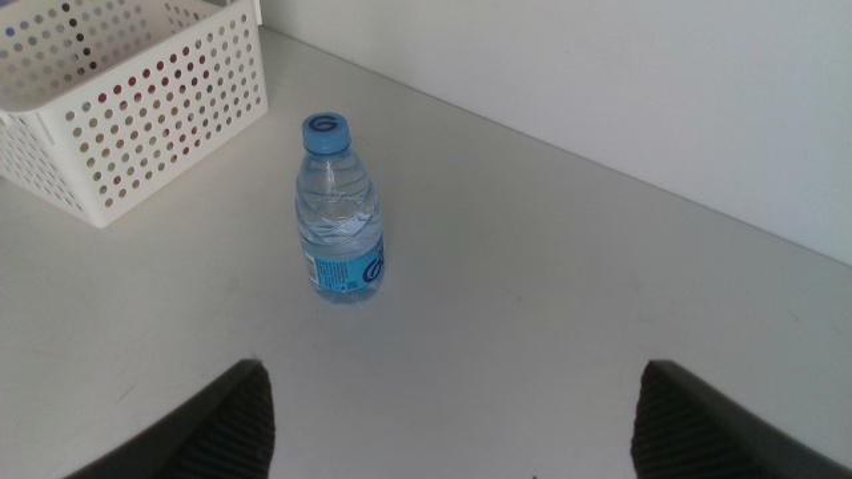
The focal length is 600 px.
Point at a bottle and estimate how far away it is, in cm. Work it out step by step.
Pixel: (338, 213)
Edges: (298, 214), (377, 202)
Size in pixels = sqrt((377 - 298)**2 + (214 - 202)**2) = 80 px
Physical size ~ 6.1 cm
Distance from the camera = focal length * physical size / size in pixels = 600 * 6.1 / 80 = 45.8 cm
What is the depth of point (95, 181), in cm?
53.6
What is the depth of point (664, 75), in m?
0.560
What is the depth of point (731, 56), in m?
0.517
